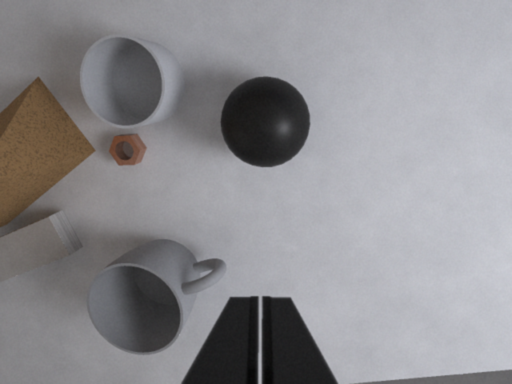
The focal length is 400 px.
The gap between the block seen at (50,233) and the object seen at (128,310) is 5.0 cm.
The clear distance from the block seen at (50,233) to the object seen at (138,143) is 8.4 cm.
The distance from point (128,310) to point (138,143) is 15.2 cm.
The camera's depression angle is 72°.
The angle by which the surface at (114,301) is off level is 85°.
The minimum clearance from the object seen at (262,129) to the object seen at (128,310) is 8.8 cm.
